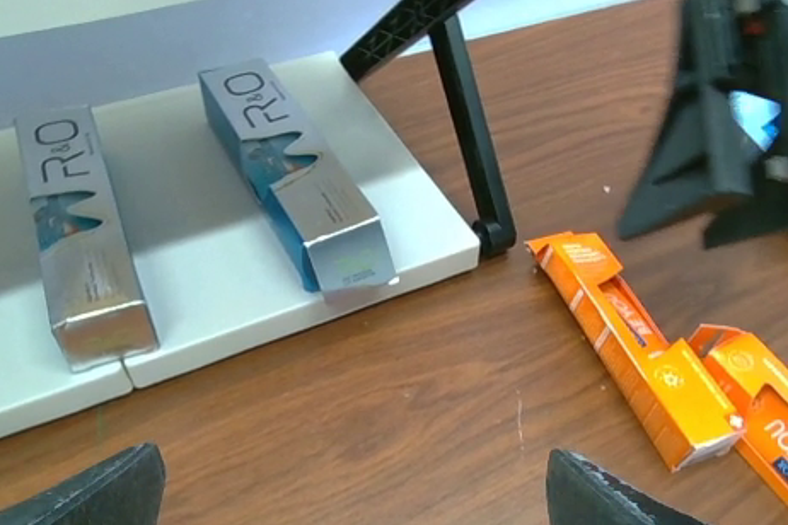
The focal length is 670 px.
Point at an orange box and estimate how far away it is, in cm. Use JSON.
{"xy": [691, 423], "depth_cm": 34.9}
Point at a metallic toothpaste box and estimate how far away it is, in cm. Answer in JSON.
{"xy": [99, 317], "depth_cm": 33.3}
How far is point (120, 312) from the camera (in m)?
0.337
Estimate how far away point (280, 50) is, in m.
0.569
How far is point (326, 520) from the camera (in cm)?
34.6
